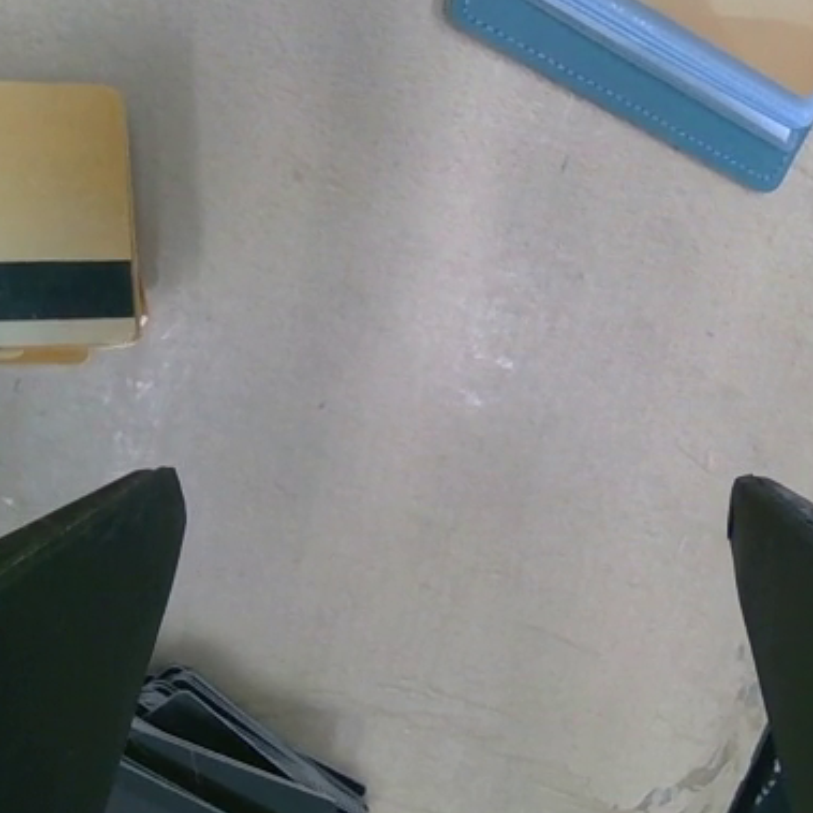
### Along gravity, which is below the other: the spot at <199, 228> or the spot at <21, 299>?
The spot at <199, 228>.

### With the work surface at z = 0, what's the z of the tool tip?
About 99 millimeters.

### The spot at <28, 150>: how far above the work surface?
About 29 millimeters.

